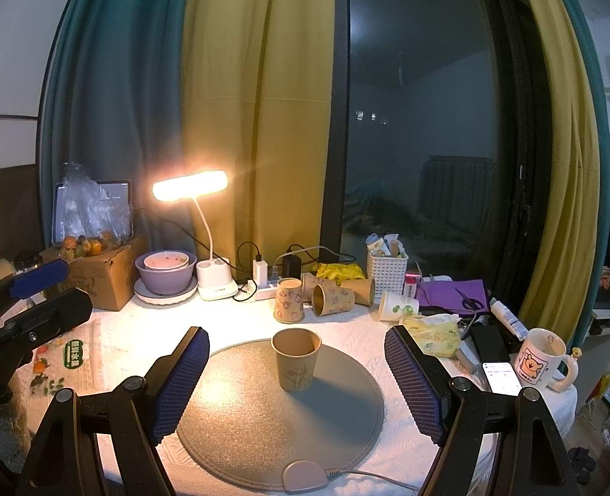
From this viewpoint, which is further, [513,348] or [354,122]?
[354,122]

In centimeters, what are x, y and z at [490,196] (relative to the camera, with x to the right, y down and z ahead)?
(81.1, -22.7, 95.5)

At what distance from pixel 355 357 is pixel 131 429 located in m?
0.462

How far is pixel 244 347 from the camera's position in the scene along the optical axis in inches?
18.51

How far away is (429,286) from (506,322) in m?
0.246

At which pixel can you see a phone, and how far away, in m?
[501,376], 0.346 m

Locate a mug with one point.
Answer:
[540,358]

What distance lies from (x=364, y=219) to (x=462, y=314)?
16.57 inches

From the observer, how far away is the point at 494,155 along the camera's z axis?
3.010 ft

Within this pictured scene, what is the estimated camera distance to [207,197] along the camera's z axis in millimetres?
623

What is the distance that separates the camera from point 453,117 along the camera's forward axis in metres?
0.810

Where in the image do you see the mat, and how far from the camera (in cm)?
(257,419), 31.1 cm

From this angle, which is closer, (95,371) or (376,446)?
(376,446)

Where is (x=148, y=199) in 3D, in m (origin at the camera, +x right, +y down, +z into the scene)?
(-0.443, -0.142, 0.663)

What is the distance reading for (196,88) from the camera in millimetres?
517

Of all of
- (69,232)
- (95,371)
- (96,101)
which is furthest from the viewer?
(96,101)

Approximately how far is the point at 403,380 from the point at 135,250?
712 mm

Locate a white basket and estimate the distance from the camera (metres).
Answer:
(388, 267), 0.664 metres

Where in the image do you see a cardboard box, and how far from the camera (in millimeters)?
(104, 275), 477 millimeters

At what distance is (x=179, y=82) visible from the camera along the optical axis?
501 mm

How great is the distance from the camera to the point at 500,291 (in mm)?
955

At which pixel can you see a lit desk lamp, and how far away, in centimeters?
(189,190), 50.2 centimeters

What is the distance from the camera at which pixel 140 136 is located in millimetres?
601
